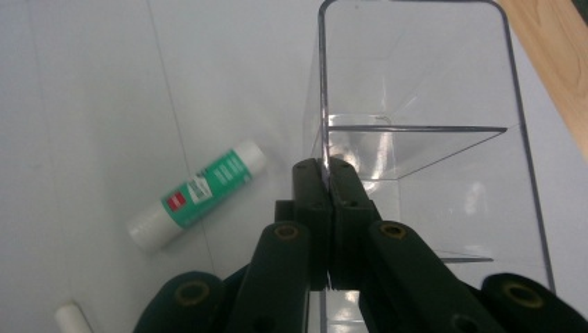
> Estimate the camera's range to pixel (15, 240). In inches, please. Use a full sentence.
Along the camera's viewing axis, pixel (15, 240) is 7.9 in out.
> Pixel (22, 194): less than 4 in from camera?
No.
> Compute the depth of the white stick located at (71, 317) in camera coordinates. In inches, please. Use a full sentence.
Measured from the camera, the white stick located at (71, 317) is 7.5 in away.
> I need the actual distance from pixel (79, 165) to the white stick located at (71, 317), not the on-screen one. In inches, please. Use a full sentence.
distance from pixel (79, 165) to the white stick located at (71, 317) is roughly 4.0 in
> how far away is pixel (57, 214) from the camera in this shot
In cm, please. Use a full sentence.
The range from the camera to pixel (57, 214) is 20.7 cm.
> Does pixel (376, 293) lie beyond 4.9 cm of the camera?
Yes.
